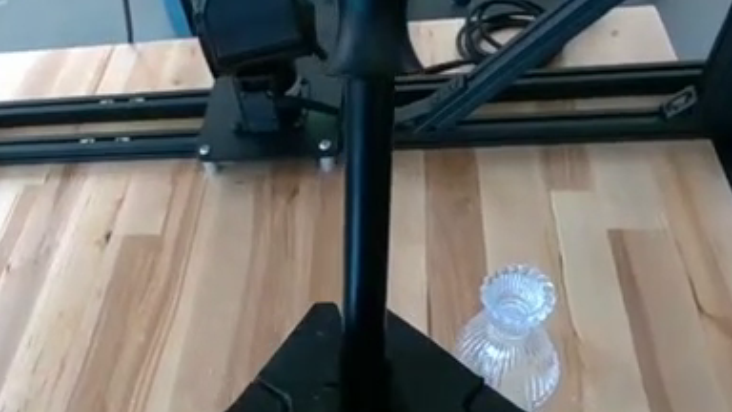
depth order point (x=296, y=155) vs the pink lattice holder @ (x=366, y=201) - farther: no pink lattice holder in this image
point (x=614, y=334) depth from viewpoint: 43 cm
